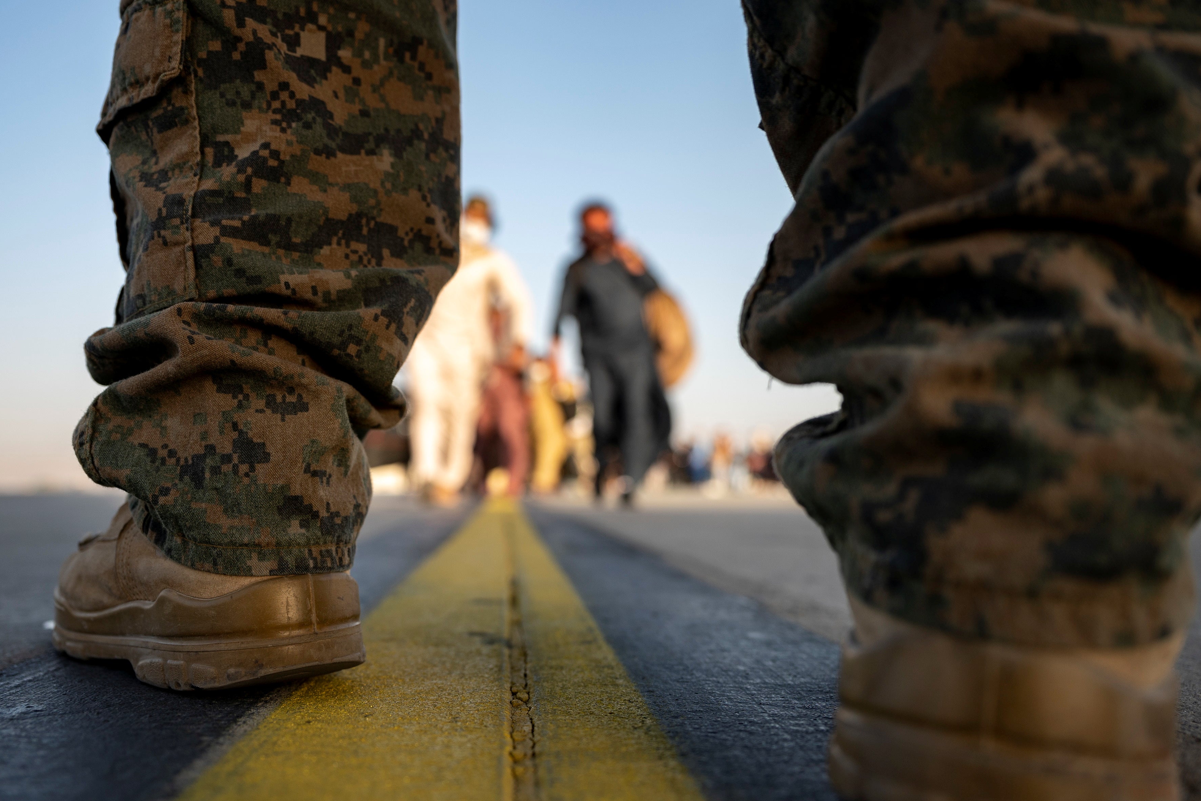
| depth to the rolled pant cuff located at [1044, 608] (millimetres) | 323 |
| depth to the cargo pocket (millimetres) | 536 |
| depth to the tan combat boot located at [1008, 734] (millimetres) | 316 |
